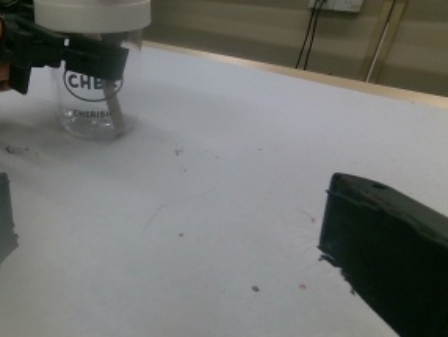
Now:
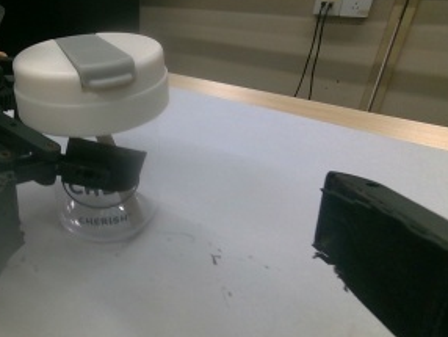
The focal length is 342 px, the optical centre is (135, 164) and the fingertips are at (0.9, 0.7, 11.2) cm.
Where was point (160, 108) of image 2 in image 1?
[143, 24]
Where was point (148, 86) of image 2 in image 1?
[134, 1]
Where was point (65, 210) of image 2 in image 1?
[64, 115]
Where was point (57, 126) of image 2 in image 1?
[64, 23]
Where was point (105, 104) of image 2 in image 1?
[101, 7]
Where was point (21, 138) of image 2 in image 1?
[36, 29]
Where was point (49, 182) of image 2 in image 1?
[55, 65]
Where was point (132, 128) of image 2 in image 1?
[120, 32]
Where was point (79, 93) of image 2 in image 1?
out of view
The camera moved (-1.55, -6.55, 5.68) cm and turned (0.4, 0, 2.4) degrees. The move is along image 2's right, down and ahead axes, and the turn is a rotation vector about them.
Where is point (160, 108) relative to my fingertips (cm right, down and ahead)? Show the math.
In image 1: (143, 24)
Lens distortion: small
Corrected for the turn = (143, 24) rotated by (-0.4, 0, -2.4) degrees = (137, 27)
Disparity in y = 27 - 108 = -81 px
Pixels from centre = 27 - 164 = -137 px
Depth = (focal length × move down - pixels from centre × move ahead) / disparity = (342 × (-6.55) - (-137) × 5.68) / (-81) = (-2240.1 - (-778.16)) / (-81) = -1461.94 / (-81) = 18.0 cm
Right of the camera = (x - centre x) × depth / focal length = (160 - 135) × 18.0 / 342 = 1.3 cm
Down from the camera = (y - centre y) × depth / focal length = (108 - 164) × 18.0 / 342 = -2.9 cm
From the fingertips = (right, down, depth) - fingertips = (1.3, -2.9, 18.0) - (0.9, 0.7, 11.2) = (0.4, -3.6, 6.8) cm
Would the fingertips close on that exact spot? no
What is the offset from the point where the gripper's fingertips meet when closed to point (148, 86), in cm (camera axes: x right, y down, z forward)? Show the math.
In image 1: (134, 1)
Lens distortion: small
Corrected for the turn = (134, 1) rotated by (-0.4, 0, -2.4) degrees = (127, 4)
Disparity in y = 4 - 86 = -82 px
Pixels from centre = 4 - 164 = -160 px
Depth = (focal length × move down - pixels from centre × move ahead) / disparity = (342 × (-6.55) - (-160) × 5.68) / (-82) = (-2240.1 - (-908.8)) / (-82) = -1331.3 / (-82) = 16.2 cm
Right of the camera = (x - centre x) × depth / focal length = (148 - 135) × 16.2 / 342 = 0.6 cm
Down from the camera = (y - centre y) × depth / focal length = (86 - 164) × 16.2 / 342 = -3.7 cm
From the fingertips = (right, down, depth) - fingertips = (0.6, -3.7, 16.2) - (0.9, 0.7, 11.2) = (-0.3, -4.4, 5.0) cm
Would the fingertips close on that exact spot? no
